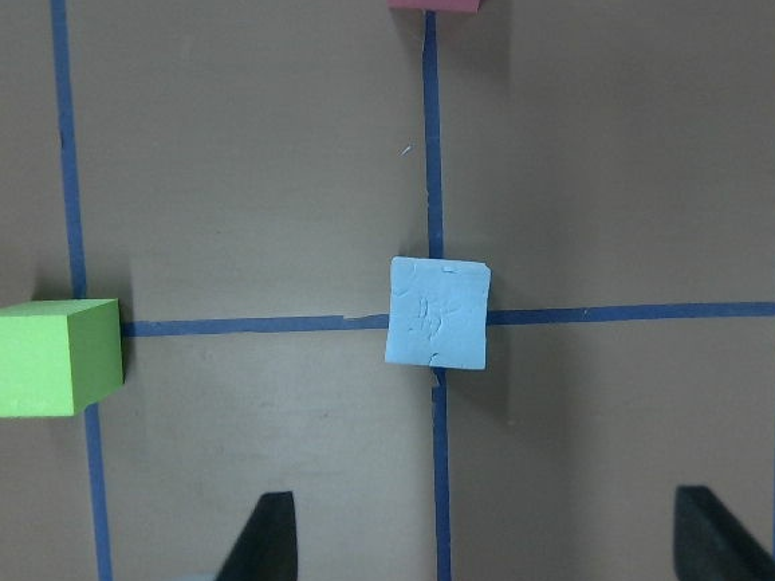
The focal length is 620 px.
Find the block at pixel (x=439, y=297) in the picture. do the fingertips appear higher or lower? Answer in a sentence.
The fingertips are lower in the picture.
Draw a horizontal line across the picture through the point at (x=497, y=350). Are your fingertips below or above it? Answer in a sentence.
The fingertips appear below the point at (x=497, y=350) in the picture.
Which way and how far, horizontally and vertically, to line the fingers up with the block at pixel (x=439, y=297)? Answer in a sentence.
Move 0.4 inches to the left and 0.9 inches up.
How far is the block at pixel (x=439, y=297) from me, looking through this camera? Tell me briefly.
Depth: 14.2 inches.
